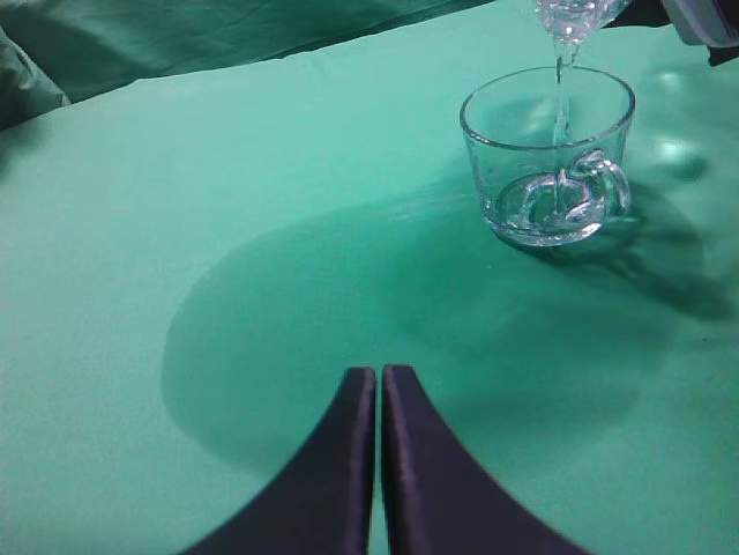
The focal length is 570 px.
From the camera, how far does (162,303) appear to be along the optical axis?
1.202 feet

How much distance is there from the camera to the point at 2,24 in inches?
25.64

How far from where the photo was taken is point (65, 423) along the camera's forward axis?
307mm

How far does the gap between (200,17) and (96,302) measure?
0.458m

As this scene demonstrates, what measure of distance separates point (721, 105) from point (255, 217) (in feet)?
1.122

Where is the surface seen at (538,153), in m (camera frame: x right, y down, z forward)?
(0.084, -0.053, 0.284)

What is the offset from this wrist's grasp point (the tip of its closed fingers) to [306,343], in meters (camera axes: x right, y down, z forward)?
(-0.038, 0.012, 0.196)

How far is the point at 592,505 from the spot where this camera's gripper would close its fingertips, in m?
0.144

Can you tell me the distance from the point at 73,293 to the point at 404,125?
0.282 meters

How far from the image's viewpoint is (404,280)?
338mm

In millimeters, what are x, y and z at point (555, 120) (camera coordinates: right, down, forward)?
(111, -82, 341)

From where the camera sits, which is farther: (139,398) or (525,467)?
(139,398)

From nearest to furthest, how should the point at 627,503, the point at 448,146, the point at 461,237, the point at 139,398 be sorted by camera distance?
1. the point at 627,503
2. the point at 139,398
3. the point at 461,237
4. the point at 448,146

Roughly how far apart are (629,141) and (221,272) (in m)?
0.291

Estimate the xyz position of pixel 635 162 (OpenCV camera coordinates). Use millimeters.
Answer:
(175, -63, 377)

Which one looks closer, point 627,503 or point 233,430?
point 627,503

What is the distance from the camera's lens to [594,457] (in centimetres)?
23.6

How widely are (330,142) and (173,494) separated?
30.6 centimetres

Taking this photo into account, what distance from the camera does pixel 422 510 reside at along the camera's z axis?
6.9 cm

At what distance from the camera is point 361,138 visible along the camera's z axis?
1.564 ft

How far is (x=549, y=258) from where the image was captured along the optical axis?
0.328m

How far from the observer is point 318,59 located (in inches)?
24.11

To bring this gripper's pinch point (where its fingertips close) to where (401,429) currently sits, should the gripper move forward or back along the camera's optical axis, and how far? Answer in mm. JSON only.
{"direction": "back", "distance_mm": 29}

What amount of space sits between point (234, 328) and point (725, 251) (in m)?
0.275

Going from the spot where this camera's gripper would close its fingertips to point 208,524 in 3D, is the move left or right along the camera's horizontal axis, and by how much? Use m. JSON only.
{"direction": "left", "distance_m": 0.072}

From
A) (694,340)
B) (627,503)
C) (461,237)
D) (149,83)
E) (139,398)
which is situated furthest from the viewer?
(149,83)
